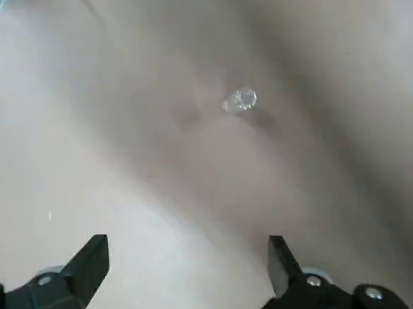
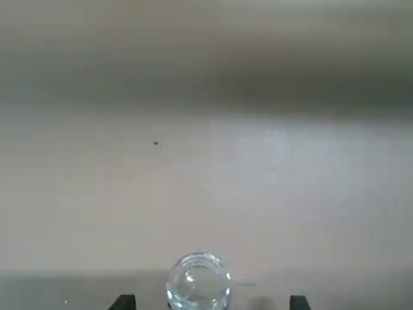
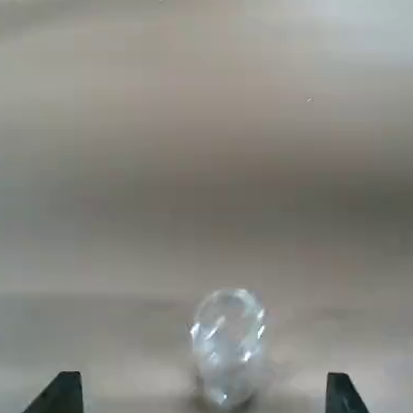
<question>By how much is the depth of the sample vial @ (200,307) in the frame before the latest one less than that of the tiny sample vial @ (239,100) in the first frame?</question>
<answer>27 cm.</answer>
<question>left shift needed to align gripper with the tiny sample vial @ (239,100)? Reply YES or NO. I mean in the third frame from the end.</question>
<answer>NO.</answer>
